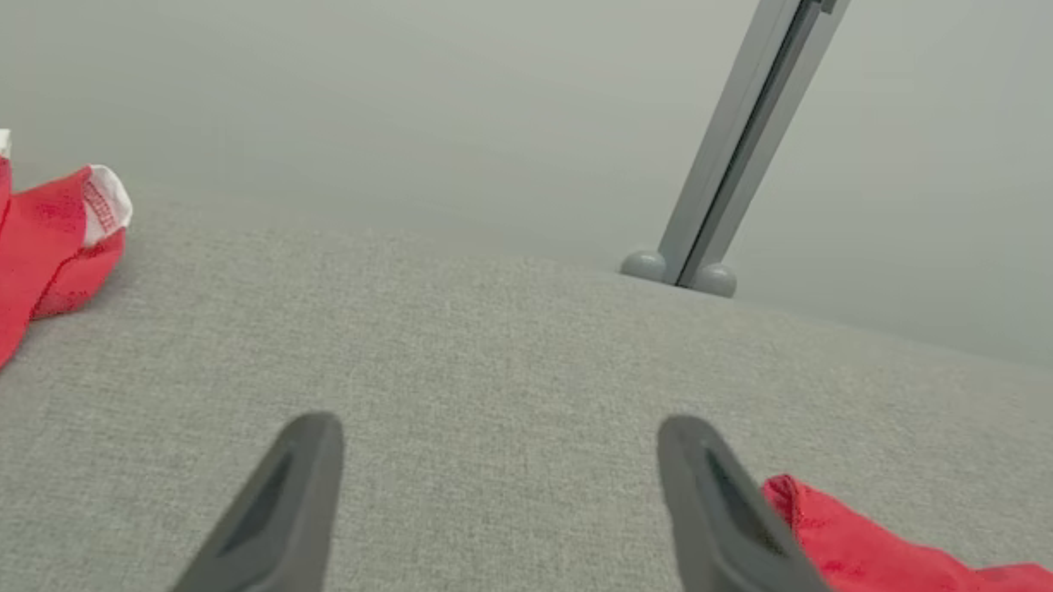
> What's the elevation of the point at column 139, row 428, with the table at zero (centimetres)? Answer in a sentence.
It's 0.0 cm up.
